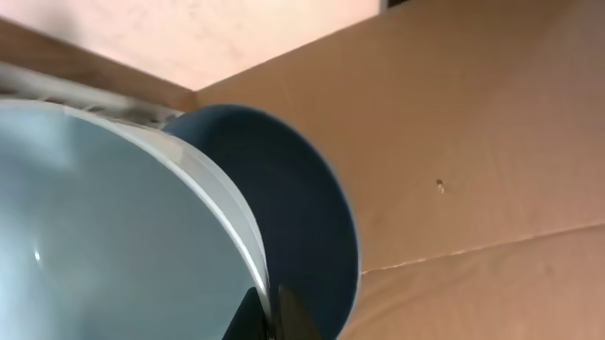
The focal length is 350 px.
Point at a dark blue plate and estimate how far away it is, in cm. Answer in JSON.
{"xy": [277, 168], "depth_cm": 25.2}
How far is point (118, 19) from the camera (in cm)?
36.7
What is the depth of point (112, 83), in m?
0.440
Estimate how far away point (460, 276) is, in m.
0.539
